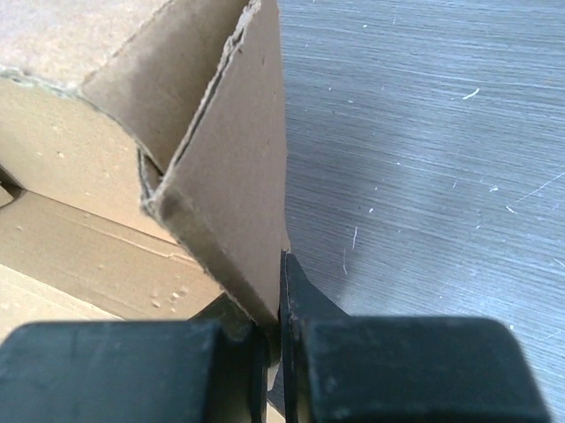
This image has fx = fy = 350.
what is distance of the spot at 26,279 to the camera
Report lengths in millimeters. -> Its depth is about 233 mm.
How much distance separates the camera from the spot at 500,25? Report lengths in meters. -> Depth: 0.251 m.
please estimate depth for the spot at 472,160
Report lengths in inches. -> I'd estimate 9.9 in.
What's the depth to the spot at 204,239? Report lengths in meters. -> About 0.065 m.
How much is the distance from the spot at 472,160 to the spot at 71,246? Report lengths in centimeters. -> Close to 29.5 cm.
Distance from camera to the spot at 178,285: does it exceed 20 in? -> no
